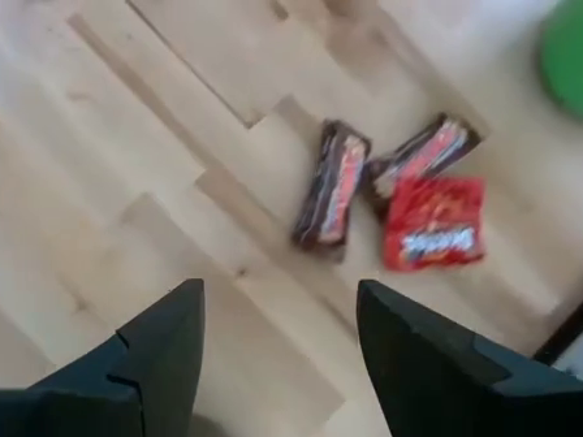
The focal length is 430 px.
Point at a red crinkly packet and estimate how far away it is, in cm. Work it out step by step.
Pixel: (433, 216)
Endpoints: (433, 178), (433, 264)
Size in pixels = 264 − 178 = 86 px
Physical size ≈ 6.4 cm
Distance = focal length × physical size / size in pixels = 430 × 6.4 / 86 = 32.0 cm
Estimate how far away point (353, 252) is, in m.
0.321
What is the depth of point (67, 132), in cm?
31.3
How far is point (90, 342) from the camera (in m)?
0.307
